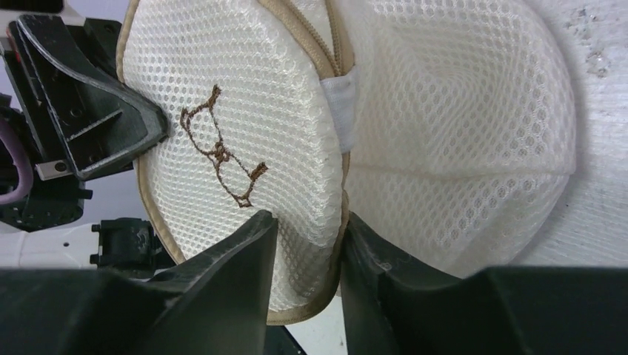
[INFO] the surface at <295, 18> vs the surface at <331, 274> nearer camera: surface at <295, 18>
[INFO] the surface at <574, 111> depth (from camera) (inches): 4.7
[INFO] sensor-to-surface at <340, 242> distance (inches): 4.8
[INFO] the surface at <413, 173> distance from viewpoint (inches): 6.4
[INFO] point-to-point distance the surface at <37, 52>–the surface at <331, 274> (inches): 8.4
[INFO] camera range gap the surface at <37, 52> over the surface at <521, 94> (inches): 2.4
